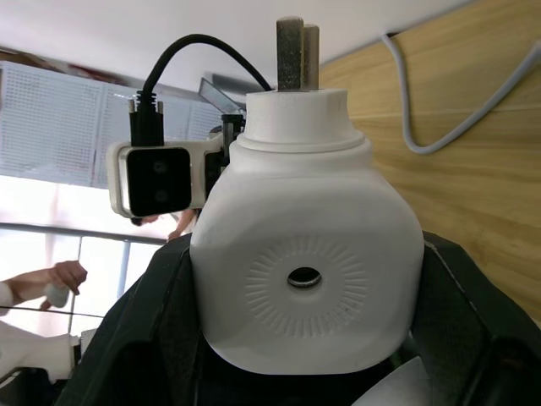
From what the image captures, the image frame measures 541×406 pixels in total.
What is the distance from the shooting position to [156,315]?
0.06 m

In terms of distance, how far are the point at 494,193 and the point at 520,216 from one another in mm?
27

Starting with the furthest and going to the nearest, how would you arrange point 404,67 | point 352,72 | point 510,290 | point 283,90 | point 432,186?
point 352,72 → point 404,67 → point 432,186 → point 510,290 → point 283,90

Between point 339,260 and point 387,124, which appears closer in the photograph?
point 339,260

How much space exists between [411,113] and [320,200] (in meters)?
0.34

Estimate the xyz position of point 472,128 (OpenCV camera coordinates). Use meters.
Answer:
(0.172, -0.066, 0.283)

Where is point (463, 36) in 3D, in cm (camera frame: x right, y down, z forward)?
(17.8, -15.6, 30.3)

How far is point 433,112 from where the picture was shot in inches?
12.95

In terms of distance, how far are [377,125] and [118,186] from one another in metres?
0.32

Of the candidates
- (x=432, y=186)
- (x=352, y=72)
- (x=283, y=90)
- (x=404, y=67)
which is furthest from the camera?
(x=352, y=72)

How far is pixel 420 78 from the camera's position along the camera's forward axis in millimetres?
353

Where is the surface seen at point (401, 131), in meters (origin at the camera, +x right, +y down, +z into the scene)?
(0.146, -0.082, 0.371)

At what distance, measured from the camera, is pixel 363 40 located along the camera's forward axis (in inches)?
17.75

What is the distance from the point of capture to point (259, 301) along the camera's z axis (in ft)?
0.28

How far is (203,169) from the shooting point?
0.754 ft

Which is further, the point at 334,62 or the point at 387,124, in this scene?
the point at 334,62

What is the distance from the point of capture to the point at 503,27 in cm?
26.5

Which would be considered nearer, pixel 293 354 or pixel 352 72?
pixel 293 354

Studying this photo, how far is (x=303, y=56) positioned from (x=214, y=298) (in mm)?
61

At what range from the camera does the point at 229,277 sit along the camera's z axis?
0.08 meters

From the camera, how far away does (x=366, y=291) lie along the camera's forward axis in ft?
0.27

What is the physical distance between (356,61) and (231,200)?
0.48 m

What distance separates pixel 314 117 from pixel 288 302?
0.152 ft
